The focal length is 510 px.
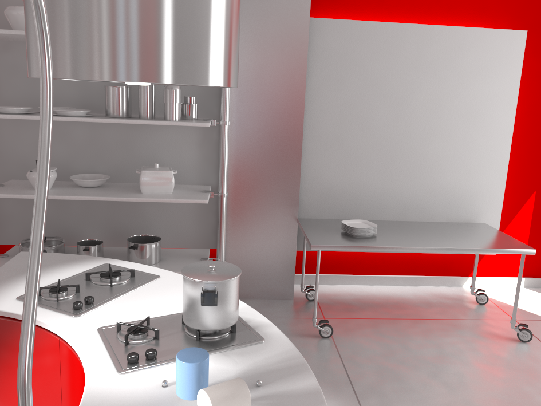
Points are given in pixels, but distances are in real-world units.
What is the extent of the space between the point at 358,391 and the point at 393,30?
2.58 m

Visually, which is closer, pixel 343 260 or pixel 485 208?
pixel 485 208

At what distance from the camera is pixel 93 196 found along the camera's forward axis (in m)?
3.33

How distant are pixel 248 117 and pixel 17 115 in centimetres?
155

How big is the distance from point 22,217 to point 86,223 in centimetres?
47

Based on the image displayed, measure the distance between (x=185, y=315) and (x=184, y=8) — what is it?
2.95ft

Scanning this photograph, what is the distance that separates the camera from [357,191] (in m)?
4.06

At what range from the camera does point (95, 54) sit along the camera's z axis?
1.31 meters

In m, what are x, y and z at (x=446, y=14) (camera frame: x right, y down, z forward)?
(1.43, -1.53, 4.10)

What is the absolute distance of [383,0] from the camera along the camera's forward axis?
4.04 m

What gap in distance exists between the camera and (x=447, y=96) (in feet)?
12.9

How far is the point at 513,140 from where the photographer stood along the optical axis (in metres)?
4.37

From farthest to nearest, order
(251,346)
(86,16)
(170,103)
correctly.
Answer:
(170,103), (251,346), (86,16)

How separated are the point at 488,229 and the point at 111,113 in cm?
291

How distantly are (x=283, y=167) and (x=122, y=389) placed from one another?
2739mm

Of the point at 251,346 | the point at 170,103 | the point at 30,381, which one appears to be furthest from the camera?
the point at 170,103

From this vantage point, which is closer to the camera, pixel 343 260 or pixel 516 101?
pixel 516 101

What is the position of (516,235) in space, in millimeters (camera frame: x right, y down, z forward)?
(2212, 289, 4566)

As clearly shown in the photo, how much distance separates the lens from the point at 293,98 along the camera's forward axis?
12.4ft

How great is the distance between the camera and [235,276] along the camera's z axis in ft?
5.14

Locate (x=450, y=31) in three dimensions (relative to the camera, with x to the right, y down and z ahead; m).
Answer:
(1.37, -1.30, 3.84)

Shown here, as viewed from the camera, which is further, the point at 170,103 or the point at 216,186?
the point at 216,186

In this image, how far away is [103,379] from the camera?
4.42 ft
